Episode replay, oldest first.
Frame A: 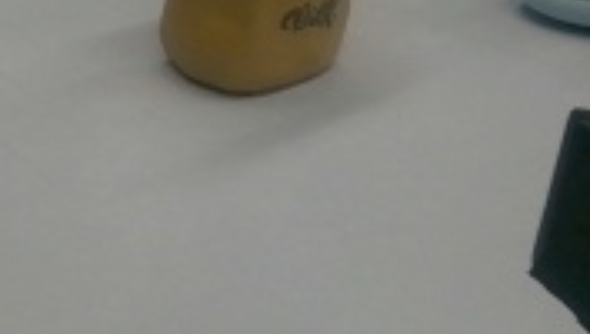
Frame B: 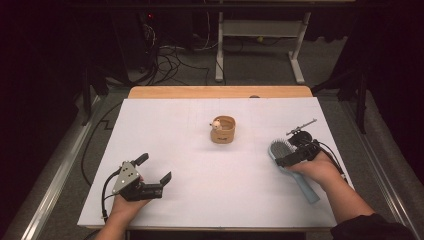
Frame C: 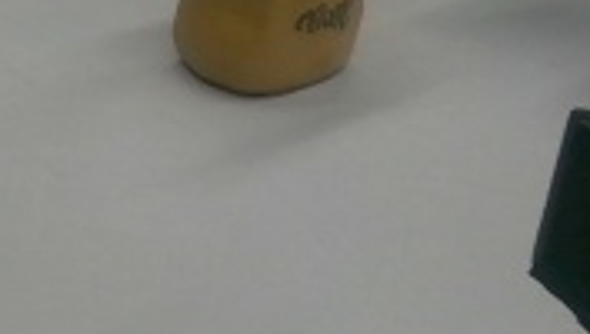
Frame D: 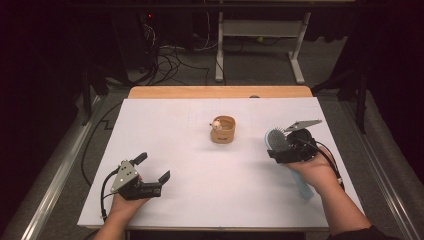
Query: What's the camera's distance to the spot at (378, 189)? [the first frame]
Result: 26.5 centimetres
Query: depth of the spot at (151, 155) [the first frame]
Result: 26.5 centimetres
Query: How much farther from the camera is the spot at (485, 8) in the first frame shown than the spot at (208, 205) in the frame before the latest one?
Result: 19.5 centimetres
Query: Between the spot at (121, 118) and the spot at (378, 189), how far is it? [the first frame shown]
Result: 10.4 centimetres
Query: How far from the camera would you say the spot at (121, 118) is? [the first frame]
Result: 28.6 centimetres
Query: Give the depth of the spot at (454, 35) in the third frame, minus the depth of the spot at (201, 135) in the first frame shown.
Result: 12.2 centimetres
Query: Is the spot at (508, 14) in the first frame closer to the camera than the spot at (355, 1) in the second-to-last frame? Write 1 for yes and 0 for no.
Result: 0
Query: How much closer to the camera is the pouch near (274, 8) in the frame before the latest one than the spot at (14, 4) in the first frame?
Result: 8.7 centimetres
